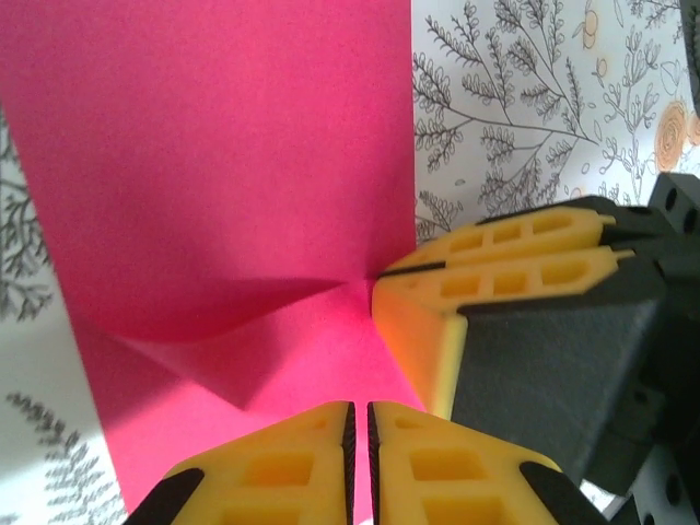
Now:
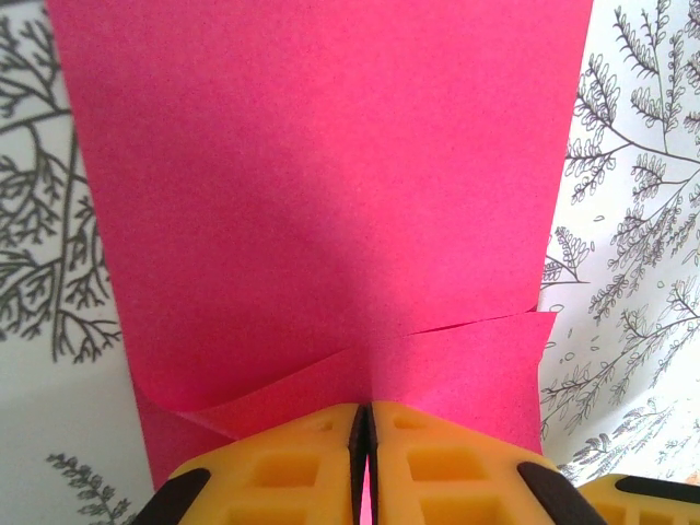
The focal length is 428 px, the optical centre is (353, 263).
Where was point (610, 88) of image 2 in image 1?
[439, 77]
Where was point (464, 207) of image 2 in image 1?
[326, 181]
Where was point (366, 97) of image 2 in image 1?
[222, 106]
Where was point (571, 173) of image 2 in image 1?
[421, 147]
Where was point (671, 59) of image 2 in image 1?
[491, 50]
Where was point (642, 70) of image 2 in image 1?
[466, 61]
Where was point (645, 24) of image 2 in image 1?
[458, 26]
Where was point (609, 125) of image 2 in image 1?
[447, 106]
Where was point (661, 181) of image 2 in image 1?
[513, 147]
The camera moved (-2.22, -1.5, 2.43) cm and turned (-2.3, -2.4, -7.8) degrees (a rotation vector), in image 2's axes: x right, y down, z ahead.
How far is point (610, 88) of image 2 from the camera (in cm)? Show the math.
Match in image 1: (439, 77)
Lens distortion: small
With the camera's turn undone = (439, 77) rotated by (2.3, 2.4, 7.8) degrees = (486, 69)
Parallax in x = 486 − 610 = -124 px
Pixels from centre = 486 − 353 = 133 px
Depth = (focal length × move right − pixels from centre × move ahead) ÷ parallax = (428 × (-2.22) − 133 × 2.43) ÷ (-124) = (-950.16 − 323.19) ÷ (-124) = -1273.35 ÷ (-124) = 10.3 cm
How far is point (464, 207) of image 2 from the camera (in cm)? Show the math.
Match in image 1: (326, 181)
Lens distortion: small
With the camera's turn undone = (326, 181) rotated by (2.3, 2.4, 7.8) degrees = (356, 161)
Parallax in x = 356 − 464 = -108 px
Pixels from centre = 356 − 353 = 3 px
Depth = (focal length × move right − pixels from centre × move ahead) ÷ parallax = (428 × (-2.22) − 3 × 2.43) ÷ (-108) = (-950.16 − 7.29) ÷ (-108) = -957.45 ÷ (-108) = 8.9 cm
